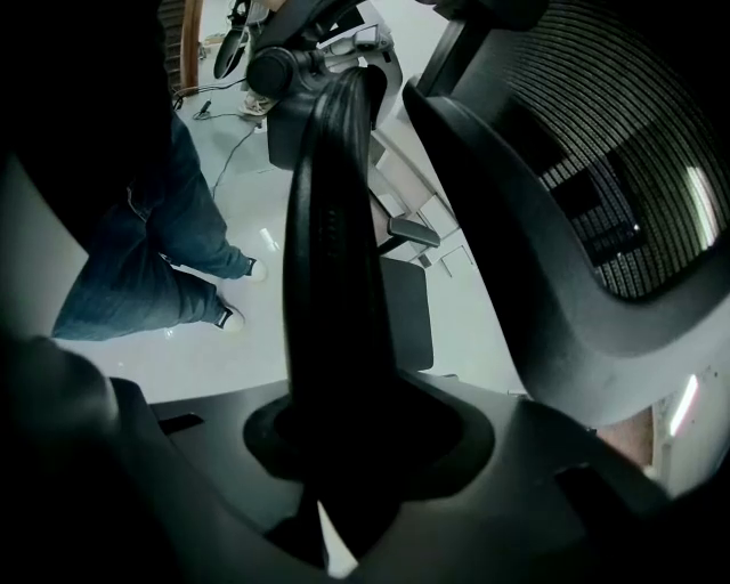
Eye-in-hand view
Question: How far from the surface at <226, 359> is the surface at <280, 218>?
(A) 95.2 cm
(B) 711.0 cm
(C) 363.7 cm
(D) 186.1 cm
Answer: A

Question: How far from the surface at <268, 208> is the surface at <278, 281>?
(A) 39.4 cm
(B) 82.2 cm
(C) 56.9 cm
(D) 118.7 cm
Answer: C

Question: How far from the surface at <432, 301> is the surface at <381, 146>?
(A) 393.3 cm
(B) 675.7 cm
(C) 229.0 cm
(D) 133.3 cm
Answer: D

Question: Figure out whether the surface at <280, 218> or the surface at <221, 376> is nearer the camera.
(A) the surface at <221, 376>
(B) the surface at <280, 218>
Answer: A

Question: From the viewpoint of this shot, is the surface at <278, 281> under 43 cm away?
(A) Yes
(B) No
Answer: B

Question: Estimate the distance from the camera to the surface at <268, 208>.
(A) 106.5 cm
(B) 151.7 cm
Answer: A

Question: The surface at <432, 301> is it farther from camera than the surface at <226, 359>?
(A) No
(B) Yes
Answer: B

